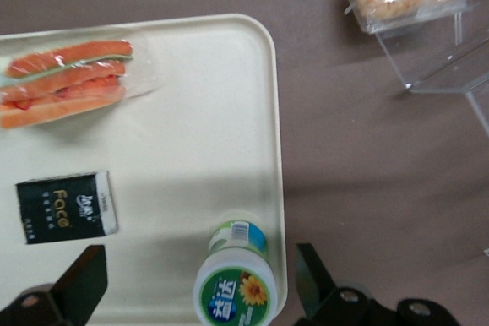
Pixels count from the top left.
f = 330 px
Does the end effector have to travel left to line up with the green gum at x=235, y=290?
No.
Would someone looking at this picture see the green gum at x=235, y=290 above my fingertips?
No.
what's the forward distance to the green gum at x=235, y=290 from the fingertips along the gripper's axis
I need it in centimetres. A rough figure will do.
Roughly 4 cm.
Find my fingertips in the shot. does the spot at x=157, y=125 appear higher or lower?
Higher.
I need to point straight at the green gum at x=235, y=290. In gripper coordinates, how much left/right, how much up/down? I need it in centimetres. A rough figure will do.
Right 2 cm and down 5 cm.
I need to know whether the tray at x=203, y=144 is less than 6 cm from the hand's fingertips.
No.
